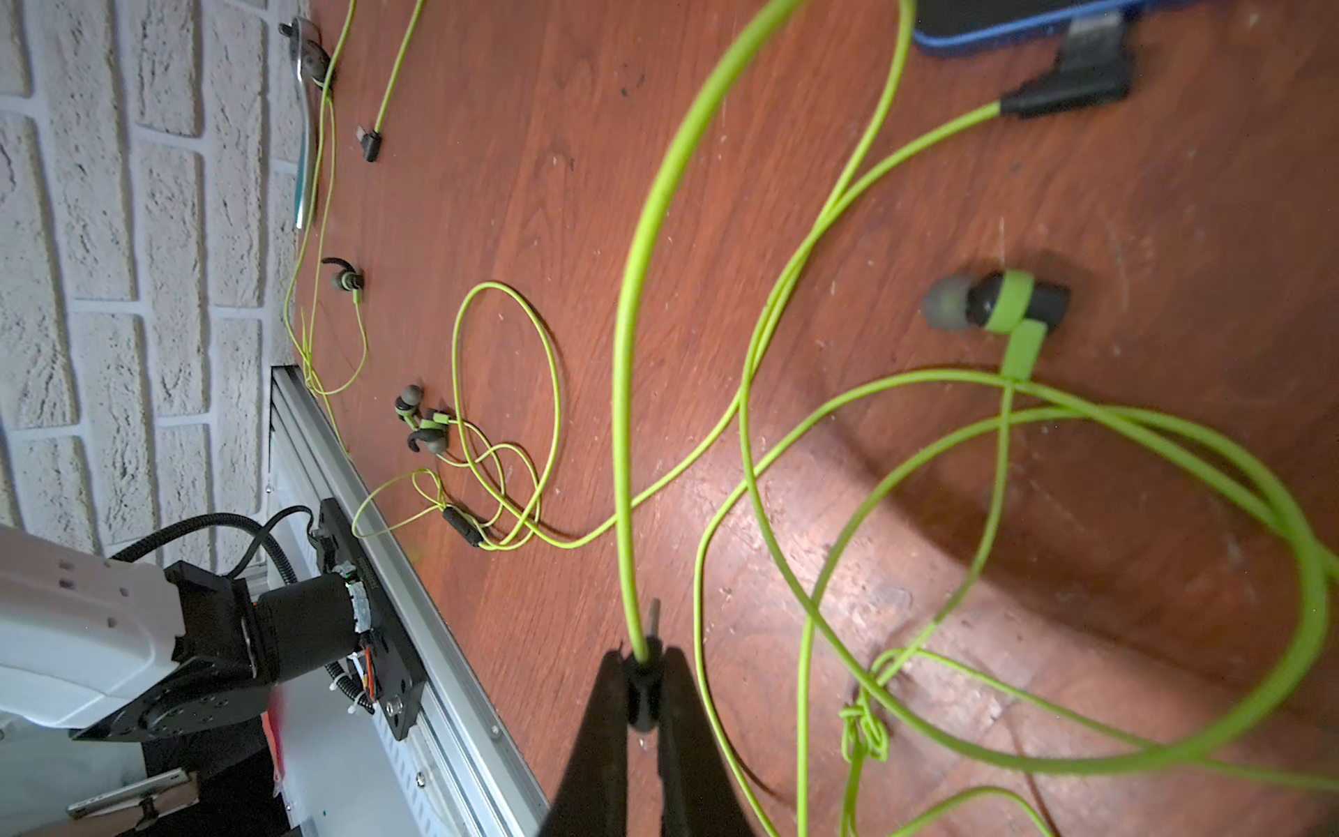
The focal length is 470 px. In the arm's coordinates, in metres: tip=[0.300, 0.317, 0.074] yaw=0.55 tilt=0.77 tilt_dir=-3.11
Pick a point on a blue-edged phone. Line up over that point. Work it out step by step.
Blue-edged phone: at (959, 27)
Going straight down, the gripper lands at: (780, 574)
Offset right in the image ~ 0.038 m
Offset up in the image ~ 0.125 m
Image right, in the arm's axes = (cos(yaw), sin(yaw)) = (cos(0.55), sin(0.55)) = (0.853, 0.523)
Image up, in the arm's axes = (-sin(yaw), cos(yaw)) = (-0.523, 0.853)
Move = offset right * image right + offset up * image up = 0.038 * (0.853, 0.523) + 0.125 * (-0.523, 0.853) = (-0.033, 0.126) m
New position = tip + move = (0.300, 0.317) + (-0.033, 0.126) = (0.267, 0.443) m
Distance to move = sqrt((-0.033)**2 + 0.126**2) = 0.130 m
Already lined up (within 0.02 m)? 0.130 >= 0.02, so no
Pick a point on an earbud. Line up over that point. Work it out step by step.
Earbud: at (992, 303)
Going straight down, the gripper lands at: (780, 574)
Offset right in the image ~ 0.048 m
Offset up in the image ~ 0.070 m
Image right, in the arm's axes = (cos(yaw), sin(yaw)) = (cos(0.55), sin(0.55)) = (0.853, 0.523)
Image up, in the arm's axes = (-sin(yaw), cos(yaw)) = (-0.523, 0.853)
Move = offset right * image right + offset up * image up = 0.048 * (0.853, 0.523) + 0.070 * (-0.523, 0.853) = (0.004, 0.085) m
New position = tip + move = (0.300, 0.317) + (0.004, 0.085) = (0.304, 0.402) m
Distance to move = sqrt(0.004**2 + 0.085**2) = 0.085 m
Already lined up (within 0.02 m)? 0.085 >= 0.02, so no
